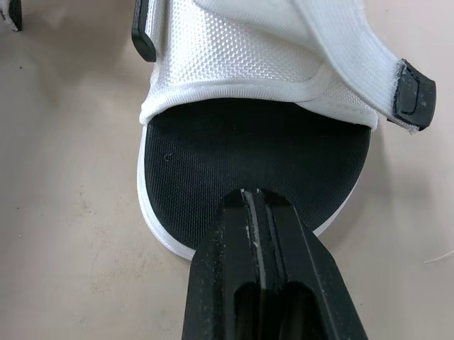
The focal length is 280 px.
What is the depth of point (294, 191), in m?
0.105
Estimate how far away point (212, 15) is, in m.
0.080
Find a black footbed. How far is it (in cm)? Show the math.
Location: (211, 148)
Edges: (146, 182), (367, 148)
Size in the image = √((367 - 146)² + (182 - 148)²) = 224 px
Actual size ≈ 9.0 cm
Distance = focal length × actual size / size in the image = 280 × 9.0 / 224 = 11.2 cm
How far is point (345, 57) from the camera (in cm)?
7.6
